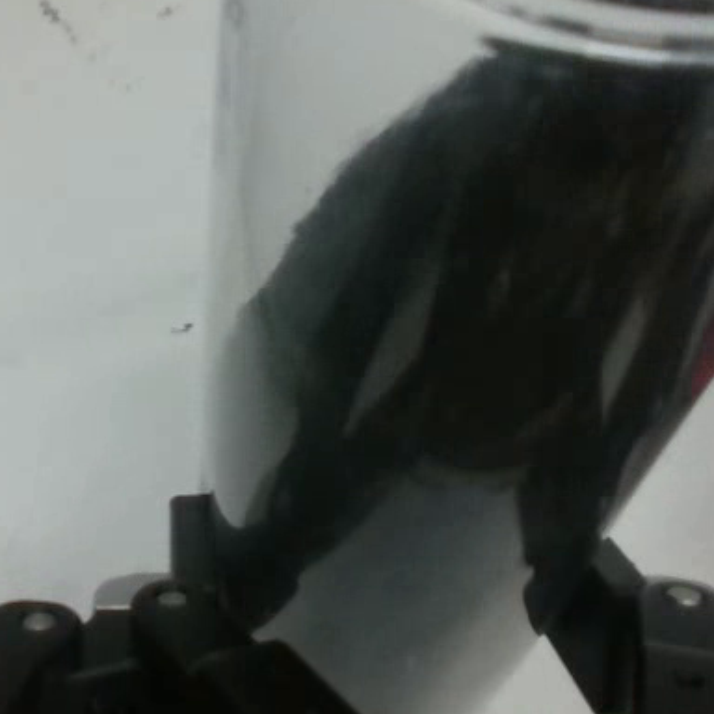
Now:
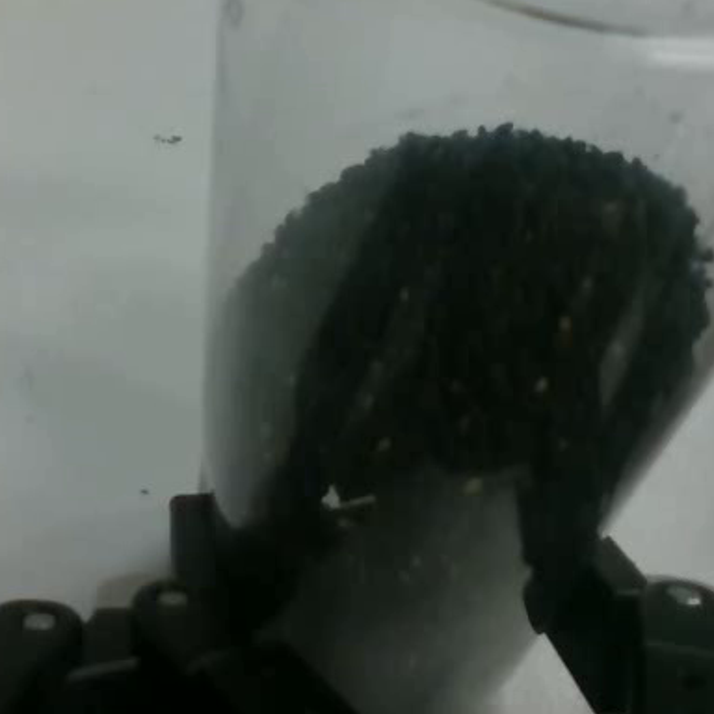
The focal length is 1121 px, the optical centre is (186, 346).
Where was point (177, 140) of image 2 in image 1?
[190, 326]
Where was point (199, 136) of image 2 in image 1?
[205, 316]
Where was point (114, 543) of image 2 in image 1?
hidden
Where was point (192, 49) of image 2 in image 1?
[177, 238]
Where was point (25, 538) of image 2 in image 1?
hidden
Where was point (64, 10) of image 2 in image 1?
[74, 242]
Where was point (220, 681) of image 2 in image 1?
on the gripper
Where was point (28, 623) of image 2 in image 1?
on the gripper
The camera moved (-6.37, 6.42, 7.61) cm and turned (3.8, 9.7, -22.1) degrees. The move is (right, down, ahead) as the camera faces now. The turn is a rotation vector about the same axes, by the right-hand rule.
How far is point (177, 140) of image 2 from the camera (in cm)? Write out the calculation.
Match in image 1: (190, 326)
Lens distortion: small
Without the rotation = (190, 326) rotated by (-3.8, -9.7, 22.1) degrees = (-4, 365)
Parallax in y = 365 - 140 = 225 px
Pixels from centre = 365 - 346 = 19 px
Depth = (focal length * move down - pixels from centre * move ahead) / parallax = (1121 * 6.42 - 19 * 7.61) / 225 = (7196.82 - 144.59) / 225 = 7052.23 / 225 = 31.3 cm
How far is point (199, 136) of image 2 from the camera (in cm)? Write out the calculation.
Match in image 1: (205, 316)
Lens distortion: small
Without the rotation = (205, 316) rotated by (-3.8, -9.7, 22.1) degrees = (14, 362)
Parallax in y = 362 - 136 = 226 px
Pixels from centre = 362 - 346 = 16 px
Depth = (focal length * move down - pixels from centre * move ahead) / parallax = (1121 * 6.42 - 16 * 7.61) / 226 = (7196.82 - 121.76) / 226 = 7075.06 / 226 = 31.3 cm
